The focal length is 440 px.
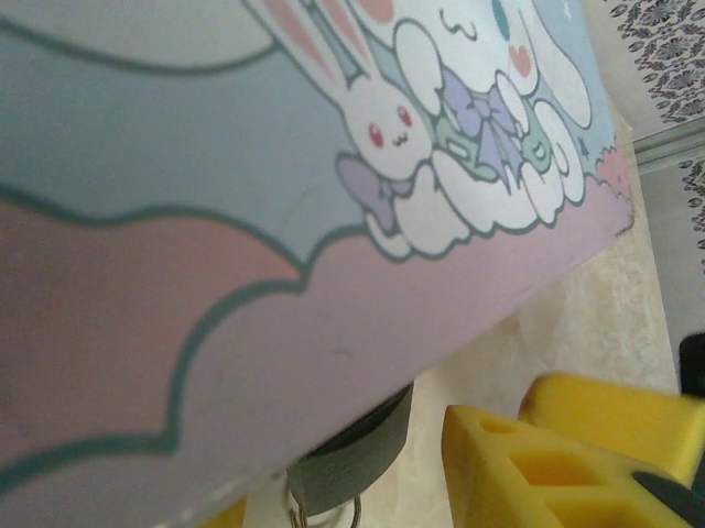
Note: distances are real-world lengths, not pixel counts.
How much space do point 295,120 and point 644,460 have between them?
0.112 meters

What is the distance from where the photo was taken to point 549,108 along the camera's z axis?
82 millimetres

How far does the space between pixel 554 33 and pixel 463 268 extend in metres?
0.076

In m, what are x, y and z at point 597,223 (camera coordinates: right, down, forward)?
(0.053, -0.009, 0.090)

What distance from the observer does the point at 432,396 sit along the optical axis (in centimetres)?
16.0

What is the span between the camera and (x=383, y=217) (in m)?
0.041

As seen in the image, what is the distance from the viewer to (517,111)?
0.230 feet

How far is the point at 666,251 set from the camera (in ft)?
1.884

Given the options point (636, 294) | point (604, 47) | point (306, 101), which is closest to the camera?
point (306, 101)

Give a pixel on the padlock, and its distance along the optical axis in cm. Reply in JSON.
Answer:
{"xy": [350, 460], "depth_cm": 7.7}

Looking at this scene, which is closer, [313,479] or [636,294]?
[313,479]

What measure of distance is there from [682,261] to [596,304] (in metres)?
0.348

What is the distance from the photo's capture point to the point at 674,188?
1.936 feet

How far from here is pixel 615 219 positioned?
0.101 meters

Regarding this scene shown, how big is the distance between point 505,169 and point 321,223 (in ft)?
0.124

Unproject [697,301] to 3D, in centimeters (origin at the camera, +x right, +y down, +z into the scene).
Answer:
(44.0, 4.3, 53.5)

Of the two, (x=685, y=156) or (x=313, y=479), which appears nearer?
(x=313, y=479)

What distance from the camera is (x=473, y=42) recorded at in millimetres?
64
